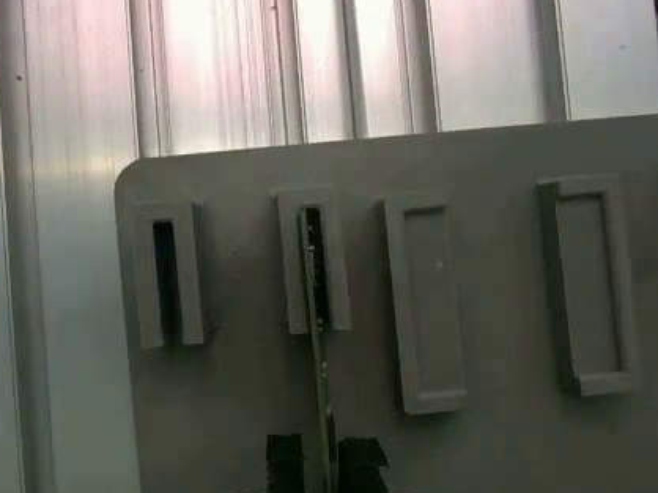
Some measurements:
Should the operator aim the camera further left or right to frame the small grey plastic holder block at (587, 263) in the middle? Right
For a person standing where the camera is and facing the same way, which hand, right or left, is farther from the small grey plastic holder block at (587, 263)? Left
